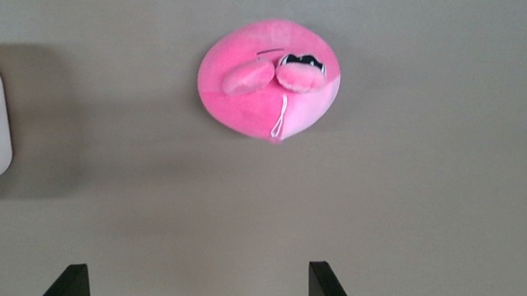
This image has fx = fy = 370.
Width of the plush at pixel (270, 76) greater than 20cm? Return a boolean.
false
please estimate depth for the plush at pixel (270, 76)
(Unit: cm)
roughly 41.7cm
